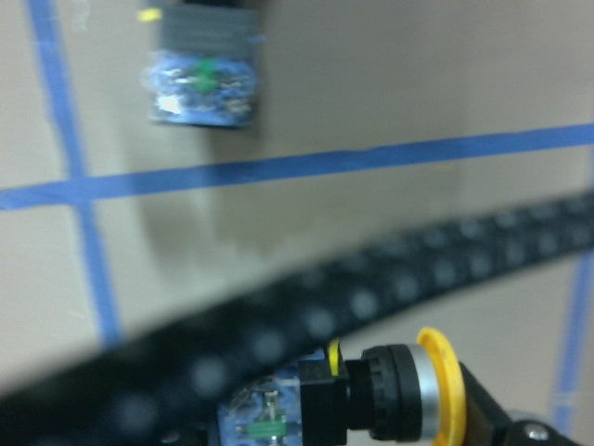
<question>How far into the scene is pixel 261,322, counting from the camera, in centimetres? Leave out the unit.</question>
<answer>13.1</answer>
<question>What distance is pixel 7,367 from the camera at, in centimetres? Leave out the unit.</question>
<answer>20.7</answer>
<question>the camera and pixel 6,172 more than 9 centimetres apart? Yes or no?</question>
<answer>yes</answer>
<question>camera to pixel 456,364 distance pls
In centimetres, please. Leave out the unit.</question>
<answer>11.3</answer>
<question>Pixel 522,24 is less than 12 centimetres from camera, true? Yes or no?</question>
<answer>no</answer>
